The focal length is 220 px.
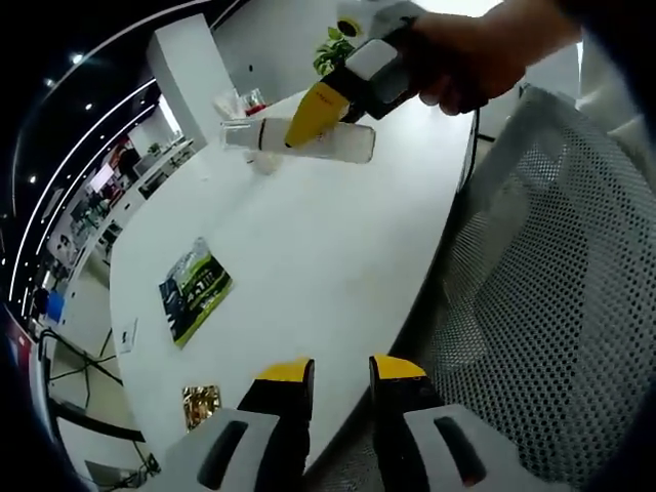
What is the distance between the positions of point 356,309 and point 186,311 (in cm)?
21.0

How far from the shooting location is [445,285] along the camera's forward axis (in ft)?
0.58

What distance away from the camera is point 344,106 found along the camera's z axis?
0.343 feet

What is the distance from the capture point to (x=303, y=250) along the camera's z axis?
8.95 inches

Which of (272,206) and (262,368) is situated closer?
(262,368)

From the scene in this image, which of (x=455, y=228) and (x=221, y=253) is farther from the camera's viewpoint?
(x=221, y=253)

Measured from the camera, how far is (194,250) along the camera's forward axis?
11.33 inches

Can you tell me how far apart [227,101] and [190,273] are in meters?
0.30

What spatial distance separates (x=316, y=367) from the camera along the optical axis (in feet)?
0.50

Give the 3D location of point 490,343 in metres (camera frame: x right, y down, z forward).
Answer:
(0.098, 0.054, 0.106)

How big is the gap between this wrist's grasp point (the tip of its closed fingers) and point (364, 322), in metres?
0.05

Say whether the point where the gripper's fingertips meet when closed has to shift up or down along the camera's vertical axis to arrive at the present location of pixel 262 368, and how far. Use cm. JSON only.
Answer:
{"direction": "down", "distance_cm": 4.2}

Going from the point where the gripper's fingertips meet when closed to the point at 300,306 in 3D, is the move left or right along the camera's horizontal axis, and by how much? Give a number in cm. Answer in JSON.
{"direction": "left", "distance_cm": 3.0}

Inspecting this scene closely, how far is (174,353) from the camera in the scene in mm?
185

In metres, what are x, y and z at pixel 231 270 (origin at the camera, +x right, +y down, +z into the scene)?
(-0.129, 0.013, 0.239)

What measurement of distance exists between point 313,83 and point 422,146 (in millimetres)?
2650

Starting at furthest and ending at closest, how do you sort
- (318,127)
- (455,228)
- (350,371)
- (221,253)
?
(221,253), (455,228), (350,371), (318,127)

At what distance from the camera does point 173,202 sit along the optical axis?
0.48 meters

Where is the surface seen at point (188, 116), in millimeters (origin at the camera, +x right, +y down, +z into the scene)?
(-1776, -1701, 1677)

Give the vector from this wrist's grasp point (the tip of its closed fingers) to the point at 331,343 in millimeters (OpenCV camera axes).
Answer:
(-2, 15, 37)

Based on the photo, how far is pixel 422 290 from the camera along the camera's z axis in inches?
6.80

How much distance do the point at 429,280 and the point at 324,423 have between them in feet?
0.49

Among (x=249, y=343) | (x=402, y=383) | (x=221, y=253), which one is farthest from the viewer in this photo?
(x=221, y=253)

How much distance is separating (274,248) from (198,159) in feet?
2.71

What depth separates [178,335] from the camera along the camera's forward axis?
0.648 ft

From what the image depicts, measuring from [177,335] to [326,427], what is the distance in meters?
0.20

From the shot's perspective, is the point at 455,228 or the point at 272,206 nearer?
the point at 455,228
